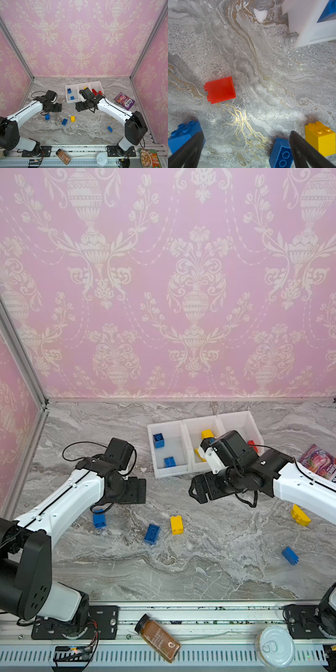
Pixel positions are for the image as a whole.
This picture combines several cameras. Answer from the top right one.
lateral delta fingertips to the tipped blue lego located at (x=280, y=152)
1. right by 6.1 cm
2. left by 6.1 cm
1. right by 6.1 cm
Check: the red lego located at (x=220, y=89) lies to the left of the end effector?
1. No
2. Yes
2. Yes
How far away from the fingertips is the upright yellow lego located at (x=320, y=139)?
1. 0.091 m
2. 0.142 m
2. 0.142 m
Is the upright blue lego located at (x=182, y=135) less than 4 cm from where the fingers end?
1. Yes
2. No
2. No
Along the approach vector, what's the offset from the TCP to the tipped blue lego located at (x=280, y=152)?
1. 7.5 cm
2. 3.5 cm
2. 3.5 cm
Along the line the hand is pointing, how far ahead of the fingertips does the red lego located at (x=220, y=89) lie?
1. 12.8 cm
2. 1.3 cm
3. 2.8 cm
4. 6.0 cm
4. 6.0 cm
